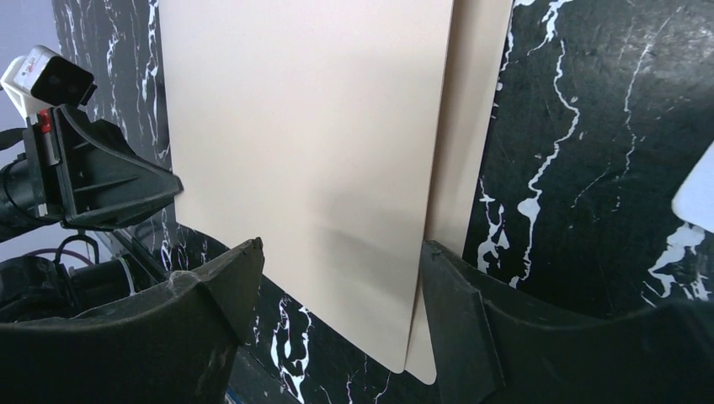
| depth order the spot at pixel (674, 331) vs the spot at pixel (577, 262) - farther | the spot at pixel (577, 262) |
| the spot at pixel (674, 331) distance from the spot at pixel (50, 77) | 0.42 m |
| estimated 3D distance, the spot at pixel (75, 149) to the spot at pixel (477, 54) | 0.32 m |
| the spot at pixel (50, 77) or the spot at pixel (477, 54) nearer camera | the spot at pixel (477, 54) |
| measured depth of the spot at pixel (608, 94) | 0.10 m |
